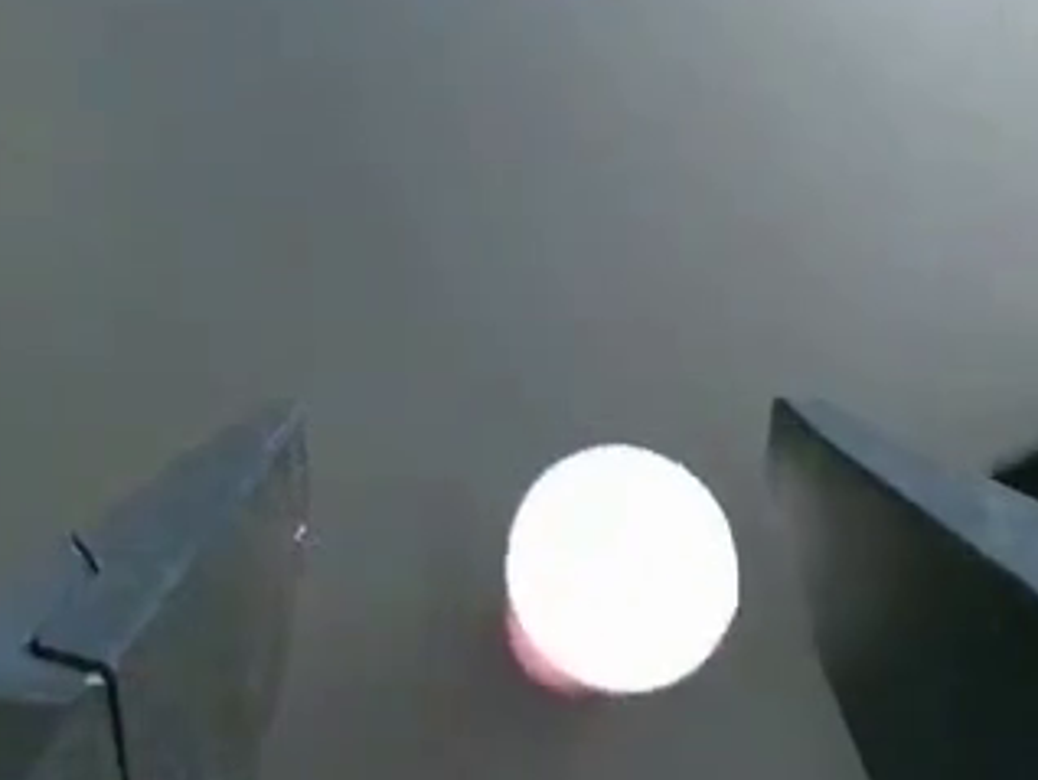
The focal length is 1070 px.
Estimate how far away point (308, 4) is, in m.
0.234
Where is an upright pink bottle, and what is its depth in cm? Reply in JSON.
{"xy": [625, 572], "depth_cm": 12.4}
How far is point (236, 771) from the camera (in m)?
0.082
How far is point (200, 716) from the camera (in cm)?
7.3
